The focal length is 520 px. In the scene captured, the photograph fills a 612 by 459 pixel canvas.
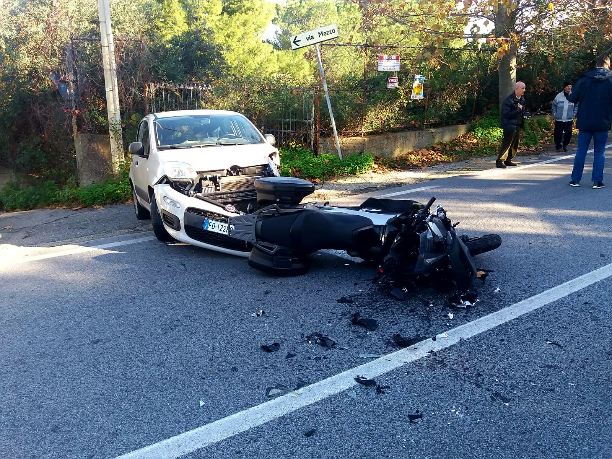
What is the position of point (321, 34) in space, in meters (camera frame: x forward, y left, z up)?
(11.05, -0.34, 4.13)

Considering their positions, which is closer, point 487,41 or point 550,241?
point 550,241

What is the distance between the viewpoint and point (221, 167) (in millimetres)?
6488

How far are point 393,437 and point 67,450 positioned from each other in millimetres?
1780

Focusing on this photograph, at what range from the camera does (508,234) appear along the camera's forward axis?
259 inches

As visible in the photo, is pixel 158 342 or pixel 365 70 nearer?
pixel 158 342

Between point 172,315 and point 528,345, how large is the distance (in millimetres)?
2897

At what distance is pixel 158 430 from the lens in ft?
9.82

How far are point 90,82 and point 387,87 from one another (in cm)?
737

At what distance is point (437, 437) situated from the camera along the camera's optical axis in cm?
286

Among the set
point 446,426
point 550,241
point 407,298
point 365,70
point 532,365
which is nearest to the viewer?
point 446,426

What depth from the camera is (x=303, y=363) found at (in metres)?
3.67

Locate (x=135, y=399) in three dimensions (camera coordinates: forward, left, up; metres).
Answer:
(3.31, 1.08, -1.08)

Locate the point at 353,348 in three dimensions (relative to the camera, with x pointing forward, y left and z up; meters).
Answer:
(3.85, -0.35, -0.87)

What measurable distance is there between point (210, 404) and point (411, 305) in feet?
6.69

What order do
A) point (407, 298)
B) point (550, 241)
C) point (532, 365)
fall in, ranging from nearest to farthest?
point (532, 365)
point (407, 298)
point (550, 241)

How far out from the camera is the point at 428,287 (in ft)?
16.0

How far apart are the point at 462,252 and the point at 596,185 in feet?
19.2

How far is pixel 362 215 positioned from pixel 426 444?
9.36 ft

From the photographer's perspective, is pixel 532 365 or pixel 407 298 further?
pixel 407 298

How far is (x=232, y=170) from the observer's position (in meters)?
6.56

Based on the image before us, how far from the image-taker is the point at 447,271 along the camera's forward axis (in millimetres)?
4586

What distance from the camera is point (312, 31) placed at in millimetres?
11016
